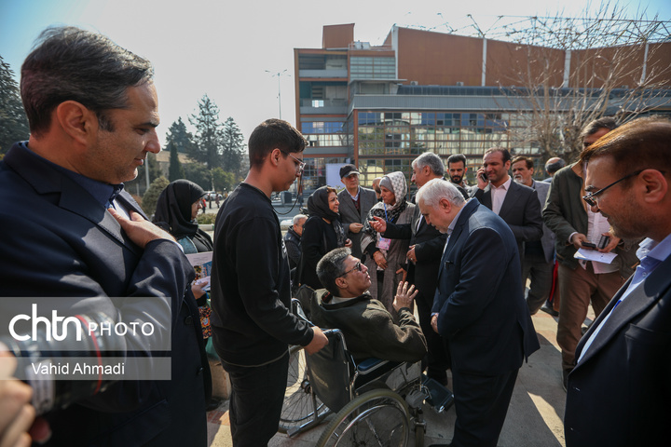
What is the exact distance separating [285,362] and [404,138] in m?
36.7

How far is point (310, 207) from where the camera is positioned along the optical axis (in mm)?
3883

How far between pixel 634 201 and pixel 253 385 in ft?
6.31

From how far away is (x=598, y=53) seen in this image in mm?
7961

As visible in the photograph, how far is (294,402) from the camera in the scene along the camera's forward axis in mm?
2781

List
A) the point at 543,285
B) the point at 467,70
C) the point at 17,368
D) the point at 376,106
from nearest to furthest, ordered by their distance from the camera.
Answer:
the point at 17,368
the point at 543,285
the point at 376,106
the point at 467,70

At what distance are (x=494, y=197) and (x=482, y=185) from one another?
68 cm

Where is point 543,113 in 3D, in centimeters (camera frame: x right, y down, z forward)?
(647, -343, 969)

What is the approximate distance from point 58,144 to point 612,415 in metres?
1.90

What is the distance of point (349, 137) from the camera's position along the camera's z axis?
41.4 meters

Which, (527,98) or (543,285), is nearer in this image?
(543,285)

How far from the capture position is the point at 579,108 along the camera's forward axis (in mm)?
9508

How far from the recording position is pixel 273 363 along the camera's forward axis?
1.82 metres

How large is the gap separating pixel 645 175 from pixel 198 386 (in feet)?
5.81

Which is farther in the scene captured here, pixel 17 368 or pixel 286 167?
pixel 286 167

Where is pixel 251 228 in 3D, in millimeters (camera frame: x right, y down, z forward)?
(-429, 26, 1584)

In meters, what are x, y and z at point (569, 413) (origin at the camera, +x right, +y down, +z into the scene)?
(0.89, 0.72, 1.18)

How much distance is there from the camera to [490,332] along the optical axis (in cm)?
195

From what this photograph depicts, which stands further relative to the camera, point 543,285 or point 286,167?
point 543,285

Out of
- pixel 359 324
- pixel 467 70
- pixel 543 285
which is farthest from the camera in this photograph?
pixel 467 70

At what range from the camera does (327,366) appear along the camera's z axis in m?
2.01

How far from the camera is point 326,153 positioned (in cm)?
4316

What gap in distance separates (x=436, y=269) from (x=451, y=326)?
122cm
